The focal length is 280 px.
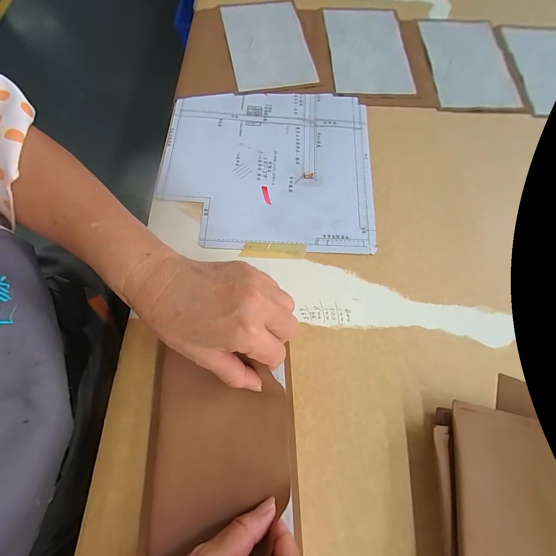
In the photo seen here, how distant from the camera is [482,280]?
0.295 m

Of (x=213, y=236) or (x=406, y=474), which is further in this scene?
(x=213, y=236)

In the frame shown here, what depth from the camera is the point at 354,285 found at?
291mm

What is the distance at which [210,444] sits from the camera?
227 mm

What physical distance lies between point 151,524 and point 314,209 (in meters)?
0.313

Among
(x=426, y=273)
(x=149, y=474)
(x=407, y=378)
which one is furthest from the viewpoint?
(x=426, y=273)

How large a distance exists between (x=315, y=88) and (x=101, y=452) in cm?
47.0

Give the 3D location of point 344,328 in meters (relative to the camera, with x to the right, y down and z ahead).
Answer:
(0.065, 0.050, 0.276)

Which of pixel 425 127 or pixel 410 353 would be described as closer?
pixel 410 353

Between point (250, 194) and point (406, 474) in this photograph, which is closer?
point (406, 474)

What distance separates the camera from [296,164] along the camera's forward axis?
337mm

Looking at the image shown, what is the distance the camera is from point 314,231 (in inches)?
12.11

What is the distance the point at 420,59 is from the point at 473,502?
51.7 cm

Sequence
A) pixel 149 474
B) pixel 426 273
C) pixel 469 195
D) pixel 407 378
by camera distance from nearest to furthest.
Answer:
pixel 149 474 < pixel 407 378 < pixel 426 273 < pixel 469 195

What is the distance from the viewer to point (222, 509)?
21.6 centimetres

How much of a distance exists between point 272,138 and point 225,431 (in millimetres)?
323

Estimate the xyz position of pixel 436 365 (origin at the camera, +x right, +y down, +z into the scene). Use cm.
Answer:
(15.0, 8.3, 26.6)

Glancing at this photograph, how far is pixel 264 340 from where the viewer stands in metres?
0.202

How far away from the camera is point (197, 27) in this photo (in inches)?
16.19

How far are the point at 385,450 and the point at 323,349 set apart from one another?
9.8 cm

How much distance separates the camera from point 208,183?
324 mm

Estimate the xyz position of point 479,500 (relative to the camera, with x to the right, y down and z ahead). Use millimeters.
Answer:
(154, 170, 215)

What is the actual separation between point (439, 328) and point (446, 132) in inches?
10.31
